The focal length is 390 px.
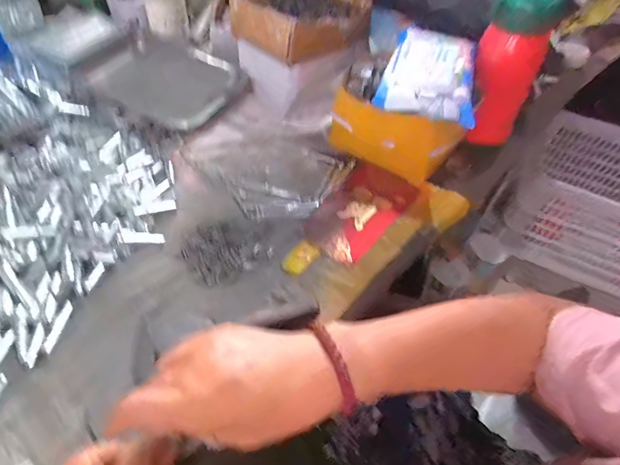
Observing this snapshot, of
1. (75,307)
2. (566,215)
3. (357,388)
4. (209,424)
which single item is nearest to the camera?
(209,424)

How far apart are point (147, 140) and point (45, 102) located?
13.3 cm

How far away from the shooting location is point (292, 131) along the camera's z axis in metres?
0.633

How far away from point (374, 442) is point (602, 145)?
1522mm

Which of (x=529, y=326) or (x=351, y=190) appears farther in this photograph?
(x=351, y=190)

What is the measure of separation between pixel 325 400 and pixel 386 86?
1.190 feet

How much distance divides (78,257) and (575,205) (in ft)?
4.053

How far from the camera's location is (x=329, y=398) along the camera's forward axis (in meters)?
0.262

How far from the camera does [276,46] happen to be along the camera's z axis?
52.5 centimetres

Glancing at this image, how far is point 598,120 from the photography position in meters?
1.354

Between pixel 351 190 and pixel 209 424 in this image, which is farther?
pixel 351 190

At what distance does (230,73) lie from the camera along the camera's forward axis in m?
0.654

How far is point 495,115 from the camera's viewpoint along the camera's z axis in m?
0.752

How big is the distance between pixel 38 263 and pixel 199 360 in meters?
0.265

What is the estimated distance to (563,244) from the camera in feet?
4.130

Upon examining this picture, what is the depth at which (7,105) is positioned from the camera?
0.499 meters

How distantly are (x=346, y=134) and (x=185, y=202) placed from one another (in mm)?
240

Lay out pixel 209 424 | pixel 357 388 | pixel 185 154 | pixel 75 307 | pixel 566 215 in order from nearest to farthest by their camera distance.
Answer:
pixel 209 424, pixel 357 388, pixel 75 307, pixel 185 154, pixel 566 215

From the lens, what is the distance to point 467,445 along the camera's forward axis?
455mm

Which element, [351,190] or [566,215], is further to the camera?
[566,215]

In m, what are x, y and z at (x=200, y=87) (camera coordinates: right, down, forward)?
(-0.180, -0.236, 0.636)

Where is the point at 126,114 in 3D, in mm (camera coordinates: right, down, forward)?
(-280, -179, 587)

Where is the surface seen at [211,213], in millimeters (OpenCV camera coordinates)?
(-124, -23, 488)
